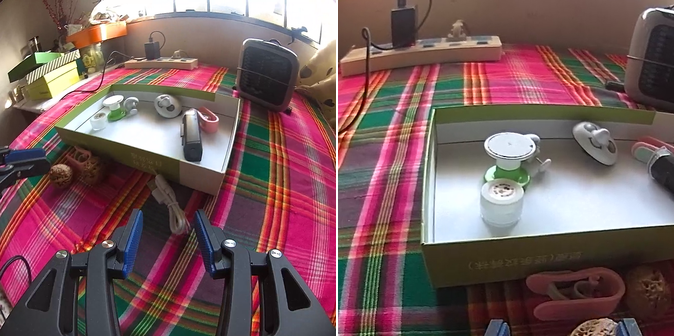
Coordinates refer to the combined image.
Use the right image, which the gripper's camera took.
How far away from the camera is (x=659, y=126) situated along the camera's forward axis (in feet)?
0.951

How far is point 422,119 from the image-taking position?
315 millimetres

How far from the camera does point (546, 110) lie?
269 mm

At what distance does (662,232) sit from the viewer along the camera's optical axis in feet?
0.521

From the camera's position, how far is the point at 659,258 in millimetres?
176

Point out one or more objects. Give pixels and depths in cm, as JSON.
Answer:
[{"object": "pink clip", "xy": [642, 151], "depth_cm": 26.4}, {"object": "round white gadget", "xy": [595, 143], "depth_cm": 25.0}, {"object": "small white jar", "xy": [501, 204], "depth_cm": 18.7}, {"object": "pink holder", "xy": [577, 293], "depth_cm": 14.9}, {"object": "white-and-green spool", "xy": [509, 158], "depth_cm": 20.4}, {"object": "shallow box", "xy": [562, 257], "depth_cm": 15.8}]

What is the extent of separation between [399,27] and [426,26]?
0.152m

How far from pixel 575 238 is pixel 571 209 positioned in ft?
0.212

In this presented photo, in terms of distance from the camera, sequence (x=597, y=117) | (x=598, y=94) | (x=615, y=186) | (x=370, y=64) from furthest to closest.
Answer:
(x=370, y=64), (x=598, y=94), (x=597, y=117), (x=615, y=186)

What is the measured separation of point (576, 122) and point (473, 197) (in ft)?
0.389

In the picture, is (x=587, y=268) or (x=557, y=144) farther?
(x=557, y=144)

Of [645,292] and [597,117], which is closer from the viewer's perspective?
[645,292]

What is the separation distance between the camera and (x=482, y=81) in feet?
1.321

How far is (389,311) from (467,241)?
0.062m

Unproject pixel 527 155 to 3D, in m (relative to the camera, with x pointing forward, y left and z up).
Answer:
(0.208, -0.014, 0.008)

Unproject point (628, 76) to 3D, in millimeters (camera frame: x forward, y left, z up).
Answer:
(375, -148, 122)

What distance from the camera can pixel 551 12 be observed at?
588 mm

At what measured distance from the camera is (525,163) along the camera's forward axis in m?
0.242
